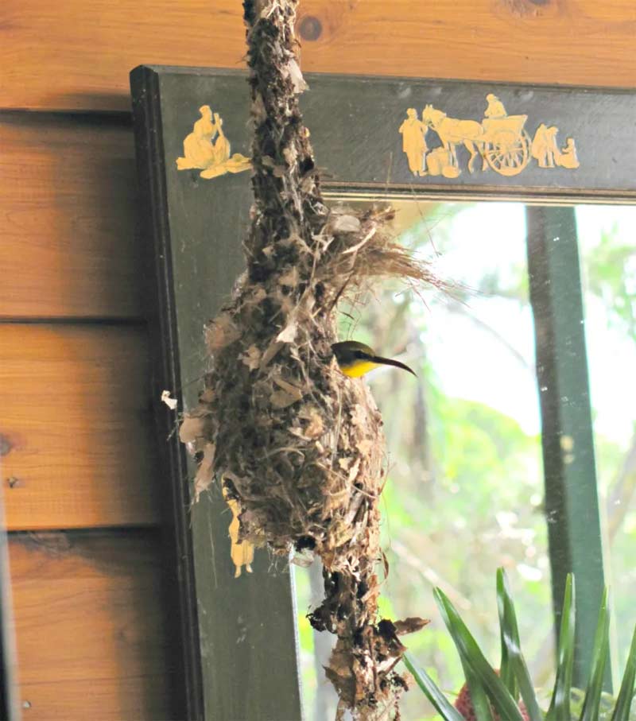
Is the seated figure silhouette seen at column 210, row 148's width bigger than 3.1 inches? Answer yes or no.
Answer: No
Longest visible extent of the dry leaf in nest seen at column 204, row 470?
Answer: Around 1.0 inches
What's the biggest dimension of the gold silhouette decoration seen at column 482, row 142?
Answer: Around 3.8 inches
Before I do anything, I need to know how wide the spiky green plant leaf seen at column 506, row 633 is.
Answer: Around 0.4 inches
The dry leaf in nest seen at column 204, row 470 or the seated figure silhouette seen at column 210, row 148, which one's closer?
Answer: The dry leaf in nest
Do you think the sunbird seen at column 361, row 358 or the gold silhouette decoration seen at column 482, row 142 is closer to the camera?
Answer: The sunbird
